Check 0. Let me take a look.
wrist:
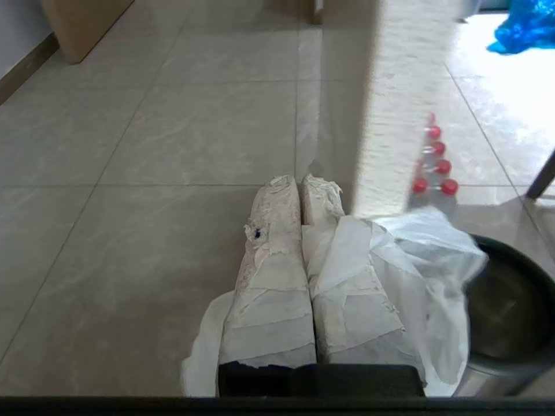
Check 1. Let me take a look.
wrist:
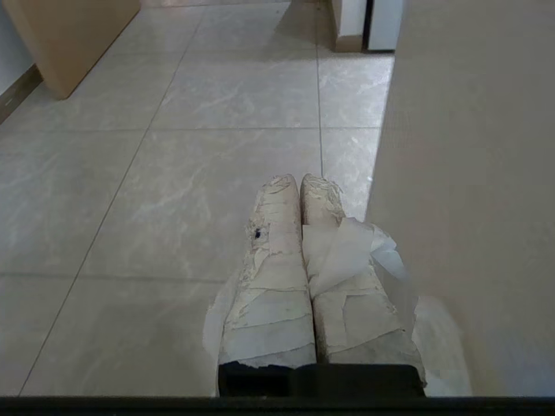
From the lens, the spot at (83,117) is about 1.40 m away.
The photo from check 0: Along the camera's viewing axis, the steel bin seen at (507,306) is 0.54 m out.
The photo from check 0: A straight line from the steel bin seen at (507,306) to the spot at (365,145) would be 0.43 m long.
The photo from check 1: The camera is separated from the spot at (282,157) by 1.18 m.
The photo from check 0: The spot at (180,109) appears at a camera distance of 1.40 m.
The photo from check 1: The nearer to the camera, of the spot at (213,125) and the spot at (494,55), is the spot at (494,55).
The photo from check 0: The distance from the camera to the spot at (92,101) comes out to 1.48 m.
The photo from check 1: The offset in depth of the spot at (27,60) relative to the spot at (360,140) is 0.32 m.
